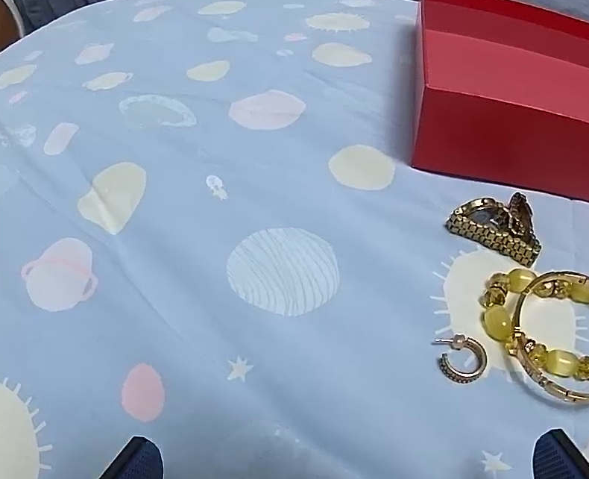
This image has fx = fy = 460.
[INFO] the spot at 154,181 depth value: 23 cm
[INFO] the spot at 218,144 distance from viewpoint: 25 cm
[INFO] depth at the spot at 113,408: 14 cm
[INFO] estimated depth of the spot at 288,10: 44 cm
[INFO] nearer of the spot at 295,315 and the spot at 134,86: the spot at 295,315
